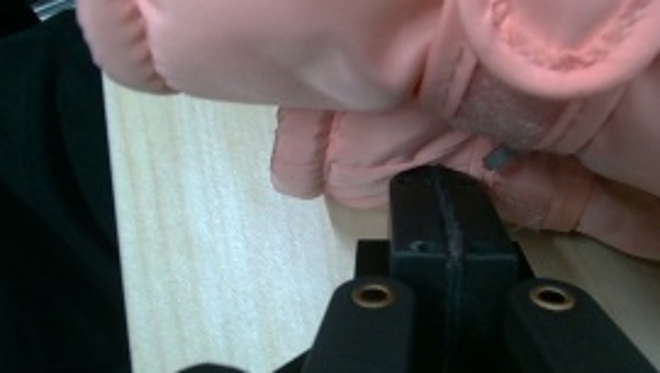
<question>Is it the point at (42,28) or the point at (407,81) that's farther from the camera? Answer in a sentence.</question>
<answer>Of the point at (42,28) and the point at (407,81), the one farther from the camera is the point at (42,28).</answer>
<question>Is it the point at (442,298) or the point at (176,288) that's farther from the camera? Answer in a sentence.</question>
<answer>Of the point at (442,298) and the point at (176,288), the one farther from the camera is the point at (176,288).</answer>
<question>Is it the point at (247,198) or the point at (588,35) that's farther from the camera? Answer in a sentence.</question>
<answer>Of the point at (247,198) and the point at (588,35), the one farther from the camera is the point at (247,198).</answer>
